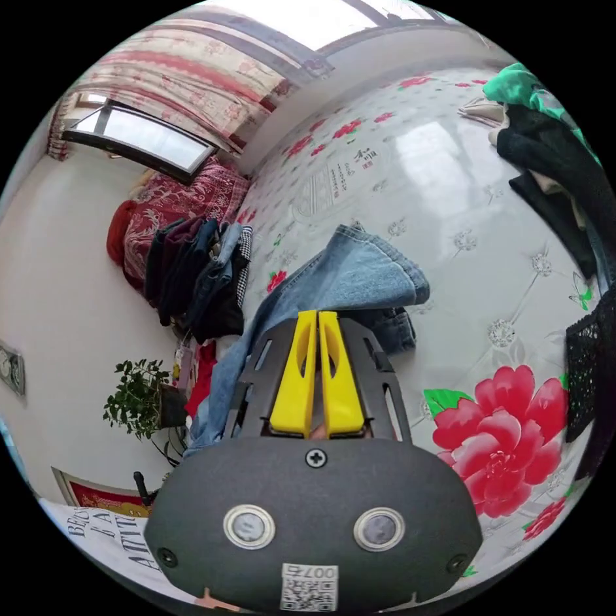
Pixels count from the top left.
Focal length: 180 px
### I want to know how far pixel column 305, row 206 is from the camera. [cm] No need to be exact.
52 centimetres.

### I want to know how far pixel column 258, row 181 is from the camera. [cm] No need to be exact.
107 centimetres.

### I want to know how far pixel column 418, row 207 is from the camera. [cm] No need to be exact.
26 centimetres.

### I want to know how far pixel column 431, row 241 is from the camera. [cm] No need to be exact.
23 centimetres.

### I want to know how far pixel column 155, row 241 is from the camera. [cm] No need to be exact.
42 centimetres.

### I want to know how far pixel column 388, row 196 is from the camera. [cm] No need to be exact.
31 centimetres.

